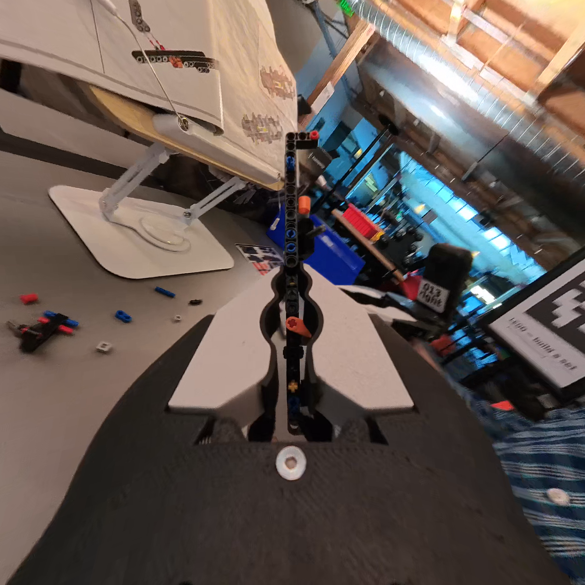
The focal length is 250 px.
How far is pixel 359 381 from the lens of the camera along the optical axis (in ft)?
0.228

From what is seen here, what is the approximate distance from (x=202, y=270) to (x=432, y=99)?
15.361 ft

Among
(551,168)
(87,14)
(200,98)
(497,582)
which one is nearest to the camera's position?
(497,582)

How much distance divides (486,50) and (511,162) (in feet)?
4.551

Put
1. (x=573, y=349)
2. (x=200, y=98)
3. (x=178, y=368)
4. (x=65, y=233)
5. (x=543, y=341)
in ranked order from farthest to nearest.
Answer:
(x=543, y=341) > (x=573, y=349) > (x=65, y=233) > (x=200, y=98) > (x=178, y=368)

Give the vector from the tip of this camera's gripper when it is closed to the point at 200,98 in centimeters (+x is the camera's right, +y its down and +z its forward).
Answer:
(-8.5, -16.3, 7.4)

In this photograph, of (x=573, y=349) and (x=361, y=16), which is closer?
(x=573, y=349)

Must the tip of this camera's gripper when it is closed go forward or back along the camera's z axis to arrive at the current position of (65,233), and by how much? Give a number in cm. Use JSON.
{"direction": "forward", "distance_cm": 12.6}

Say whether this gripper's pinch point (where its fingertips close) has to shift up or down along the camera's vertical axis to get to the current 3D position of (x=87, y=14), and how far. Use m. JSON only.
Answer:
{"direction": "up", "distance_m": 0.173}

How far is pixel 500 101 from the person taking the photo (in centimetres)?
283.5

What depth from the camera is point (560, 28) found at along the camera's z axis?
252.2 cm

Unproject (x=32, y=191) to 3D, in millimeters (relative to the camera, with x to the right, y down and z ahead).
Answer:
(-305, -118, 288)

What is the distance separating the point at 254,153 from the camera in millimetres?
344

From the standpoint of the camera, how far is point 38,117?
1.283ft

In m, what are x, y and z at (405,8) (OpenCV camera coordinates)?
(1.555, -3.908, 3.373)

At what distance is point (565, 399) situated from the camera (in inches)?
18.24

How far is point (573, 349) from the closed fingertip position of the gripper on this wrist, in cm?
66.1

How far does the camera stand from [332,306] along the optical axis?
99mm

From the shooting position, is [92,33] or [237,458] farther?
[92,33]

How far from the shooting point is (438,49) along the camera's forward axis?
9.743 feet

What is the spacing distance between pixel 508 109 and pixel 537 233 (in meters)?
3.251

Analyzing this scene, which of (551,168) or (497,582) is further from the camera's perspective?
(551,168)

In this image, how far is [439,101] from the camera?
348.7cm

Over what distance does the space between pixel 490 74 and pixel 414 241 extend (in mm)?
2854

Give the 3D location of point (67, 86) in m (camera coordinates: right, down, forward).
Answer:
(-1.928, -1.761, 2.100)

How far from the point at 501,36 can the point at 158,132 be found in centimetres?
402.4

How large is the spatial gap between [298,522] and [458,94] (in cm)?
443.9
